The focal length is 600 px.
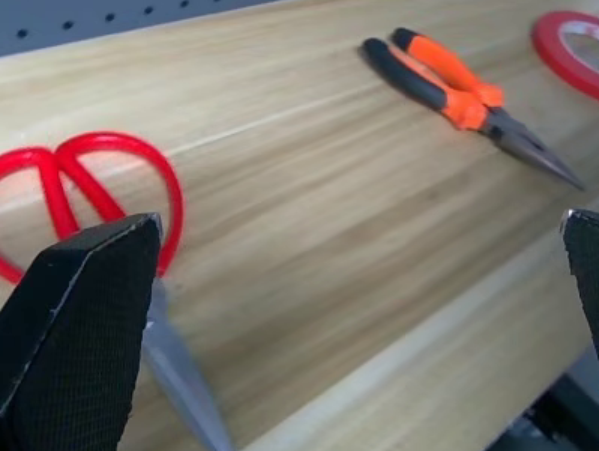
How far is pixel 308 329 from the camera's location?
0.854 feet

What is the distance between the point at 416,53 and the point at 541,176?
0.385 feet

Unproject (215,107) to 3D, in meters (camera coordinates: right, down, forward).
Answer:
(-0.048, -0.067, 0.333)

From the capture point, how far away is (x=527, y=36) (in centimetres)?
46.9

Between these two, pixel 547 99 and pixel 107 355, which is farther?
pixel 547 99

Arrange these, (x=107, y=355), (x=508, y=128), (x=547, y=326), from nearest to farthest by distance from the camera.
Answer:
(x=107, y=355) < (x=547, y=326) < (x=508, y=128)

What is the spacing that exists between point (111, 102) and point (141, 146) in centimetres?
4.7

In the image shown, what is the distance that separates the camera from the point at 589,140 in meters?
0.396

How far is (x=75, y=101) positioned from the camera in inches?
12.28

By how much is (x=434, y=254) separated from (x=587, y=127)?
0.188 metres

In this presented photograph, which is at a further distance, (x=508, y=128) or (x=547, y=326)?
(x=508, y=128)

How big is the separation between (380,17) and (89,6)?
0.212 m

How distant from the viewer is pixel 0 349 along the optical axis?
6.6cm

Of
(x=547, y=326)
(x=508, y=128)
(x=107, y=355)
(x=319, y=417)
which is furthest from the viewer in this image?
(x=508, y=128)

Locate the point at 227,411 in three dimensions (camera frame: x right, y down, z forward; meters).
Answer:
(-0.027, 0.070, 0.231)

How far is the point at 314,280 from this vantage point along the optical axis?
0.908 ft

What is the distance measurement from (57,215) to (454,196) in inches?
8.09

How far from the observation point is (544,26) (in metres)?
0.465

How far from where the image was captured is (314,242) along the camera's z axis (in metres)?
0.289

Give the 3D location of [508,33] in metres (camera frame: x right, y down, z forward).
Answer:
(0.169, -0.155, 0.465)

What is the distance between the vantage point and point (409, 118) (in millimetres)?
366

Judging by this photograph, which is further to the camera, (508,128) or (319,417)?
(508,128)

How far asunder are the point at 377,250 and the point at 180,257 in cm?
9.6
